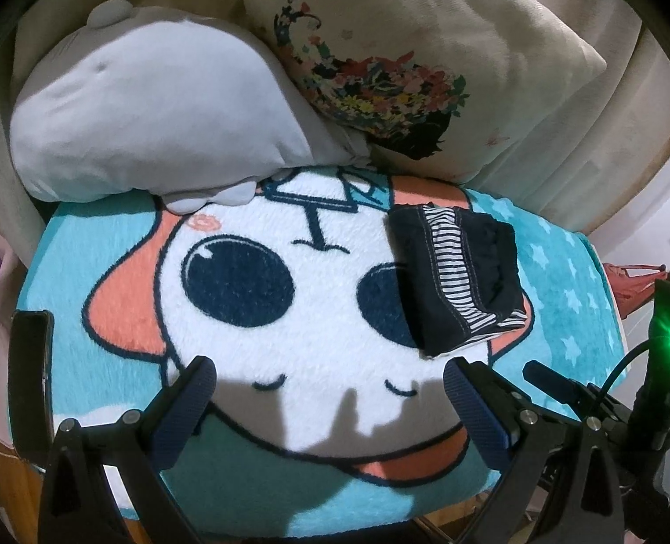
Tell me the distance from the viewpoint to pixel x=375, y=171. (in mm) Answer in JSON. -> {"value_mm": 344}
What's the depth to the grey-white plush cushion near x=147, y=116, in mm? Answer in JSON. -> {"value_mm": 153}
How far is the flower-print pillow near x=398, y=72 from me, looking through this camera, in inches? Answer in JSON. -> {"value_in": 7.3}
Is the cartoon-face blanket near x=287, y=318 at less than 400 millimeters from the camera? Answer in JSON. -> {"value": true}
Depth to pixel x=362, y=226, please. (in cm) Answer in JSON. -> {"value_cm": 29.1}
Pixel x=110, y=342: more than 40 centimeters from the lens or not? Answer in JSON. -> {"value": false}
